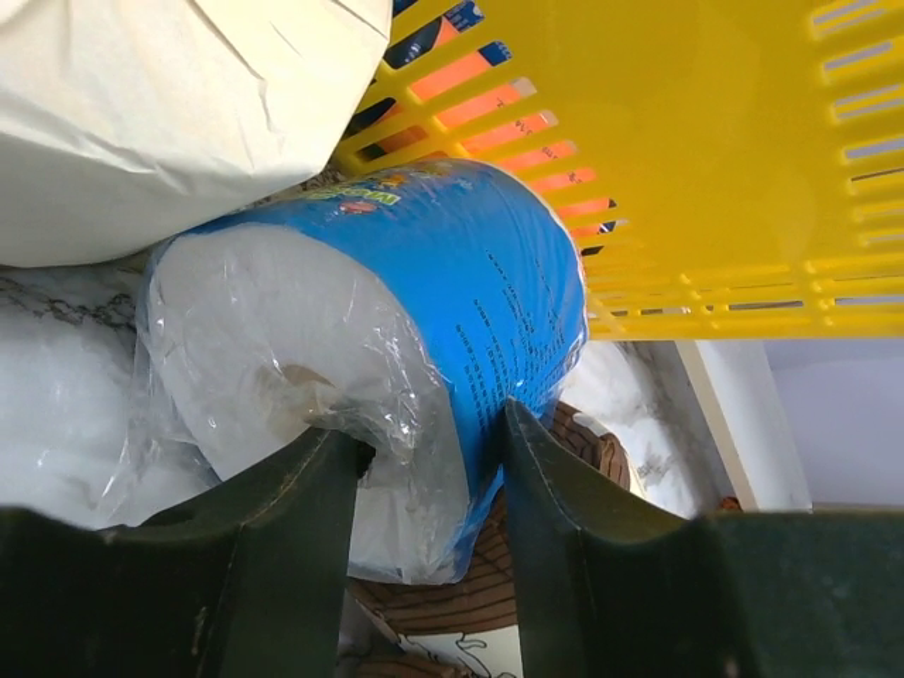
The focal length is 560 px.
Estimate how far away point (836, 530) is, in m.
0.03
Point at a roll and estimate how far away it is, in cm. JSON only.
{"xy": [372, 310], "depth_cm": 11.5}
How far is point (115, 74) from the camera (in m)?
0.08
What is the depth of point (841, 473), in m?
0.80
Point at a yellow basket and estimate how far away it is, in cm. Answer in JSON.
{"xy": [736, 123], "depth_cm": 17.0}
